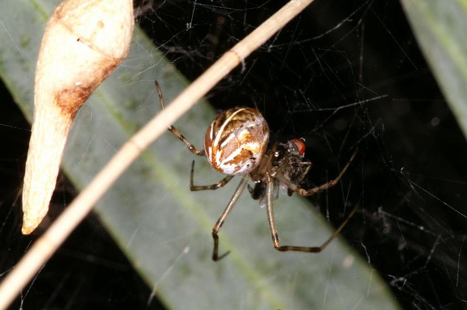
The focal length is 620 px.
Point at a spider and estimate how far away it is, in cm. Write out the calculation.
Pixel: (254, 164)
Endpoints: (154, 82), (335, 236)
Size in pixels = √((335 - 154)² + (236 - 82)²) = 238 px
Real size ≈ 1.3 cm
Distance from the camera = focal length · real size / size in pixels = 620 · 1.3 / 238 = 3.4 cm
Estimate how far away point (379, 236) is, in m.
0.04
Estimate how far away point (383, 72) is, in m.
0.04
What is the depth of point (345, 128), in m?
0.04
